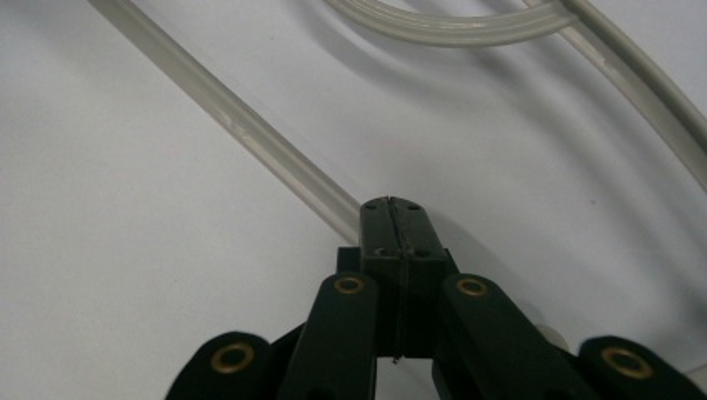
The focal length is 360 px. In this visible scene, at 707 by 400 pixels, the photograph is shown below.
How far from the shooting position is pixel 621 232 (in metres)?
0.115

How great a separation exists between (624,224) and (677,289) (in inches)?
0.92

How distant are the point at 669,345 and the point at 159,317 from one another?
15.4cm

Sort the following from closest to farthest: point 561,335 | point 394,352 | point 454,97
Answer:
point 394,352 < point 561,335 < point 454,97

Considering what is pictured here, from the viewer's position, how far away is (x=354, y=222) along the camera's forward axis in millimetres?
99

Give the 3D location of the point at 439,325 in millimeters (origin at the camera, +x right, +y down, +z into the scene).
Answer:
(17, 25, 72)

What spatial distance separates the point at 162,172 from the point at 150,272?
0.035 meters

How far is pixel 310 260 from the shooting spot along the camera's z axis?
0.117 m

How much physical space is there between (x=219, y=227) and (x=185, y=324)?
0.032 m

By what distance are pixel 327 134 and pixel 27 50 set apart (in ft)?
0.420

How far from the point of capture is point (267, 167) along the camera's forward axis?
127 mm

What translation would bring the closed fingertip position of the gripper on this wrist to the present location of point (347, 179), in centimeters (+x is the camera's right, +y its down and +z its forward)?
(-1.1, -1.3, 1.0)

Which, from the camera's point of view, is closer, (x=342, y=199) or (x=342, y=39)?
(x=342, y=199)

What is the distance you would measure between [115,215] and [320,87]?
3.35 inches

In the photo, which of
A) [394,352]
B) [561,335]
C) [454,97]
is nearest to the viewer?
[394,352]

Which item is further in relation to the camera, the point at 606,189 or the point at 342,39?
the point at 342,39

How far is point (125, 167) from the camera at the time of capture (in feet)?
0.423

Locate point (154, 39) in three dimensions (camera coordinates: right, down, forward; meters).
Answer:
(-0.079, -0.064, 0.143)

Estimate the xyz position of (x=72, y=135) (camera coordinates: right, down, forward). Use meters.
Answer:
(-0.104, -0.024, 0.133)

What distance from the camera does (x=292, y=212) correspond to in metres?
0.121

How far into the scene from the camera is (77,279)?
0.119 metres

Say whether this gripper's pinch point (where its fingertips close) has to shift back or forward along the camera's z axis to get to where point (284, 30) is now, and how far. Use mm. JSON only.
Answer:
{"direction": "forward", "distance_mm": 30}

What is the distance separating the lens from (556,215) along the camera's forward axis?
117mm

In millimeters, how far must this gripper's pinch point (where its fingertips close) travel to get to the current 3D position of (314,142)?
39

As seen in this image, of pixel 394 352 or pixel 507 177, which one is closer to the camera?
pixel 394 352

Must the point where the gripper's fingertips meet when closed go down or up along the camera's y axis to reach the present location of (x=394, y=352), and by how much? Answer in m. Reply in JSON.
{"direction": "down", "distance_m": 0.026}

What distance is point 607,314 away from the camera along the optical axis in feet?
0.355
